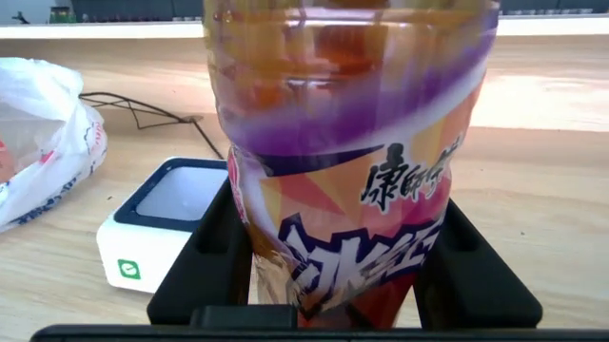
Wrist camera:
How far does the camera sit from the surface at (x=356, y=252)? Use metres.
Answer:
0.07
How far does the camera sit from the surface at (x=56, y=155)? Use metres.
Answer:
0.35
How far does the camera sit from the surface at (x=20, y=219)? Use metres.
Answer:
0.33
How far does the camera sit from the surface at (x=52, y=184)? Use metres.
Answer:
0.35
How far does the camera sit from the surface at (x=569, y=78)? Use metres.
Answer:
0.47
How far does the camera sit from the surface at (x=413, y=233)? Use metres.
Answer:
0.07
